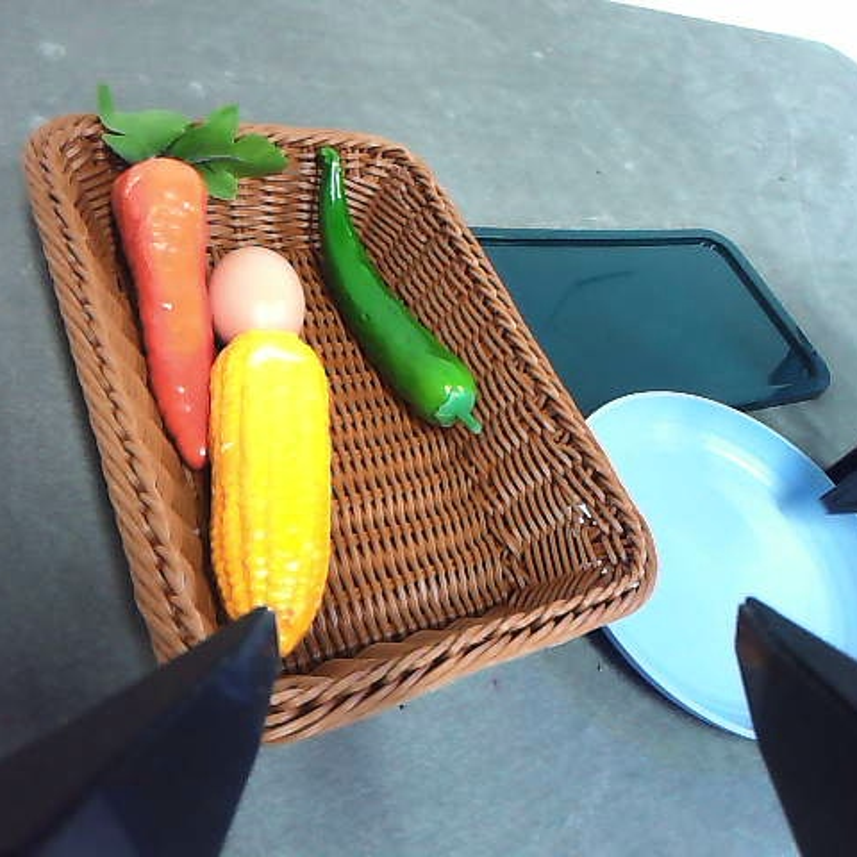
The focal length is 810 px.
[request] How far in the gripper's pointing direction does the carrot lie beyond the fingertips?
[reply] roughly 0.238 meters
[request] What's the horizontal offset of the carrot from the tool tip in this view?
[reply] 0.145 meters to the left
[request] How far is it, along the gripper's heading, from the fingertips to the brown wicker basket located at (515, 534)?
[reply] roughly 0.231 meters
[request] In the wrist camera, up or down from the end effector centerline, how far is the carrot?
[reply] 0.003 meters up
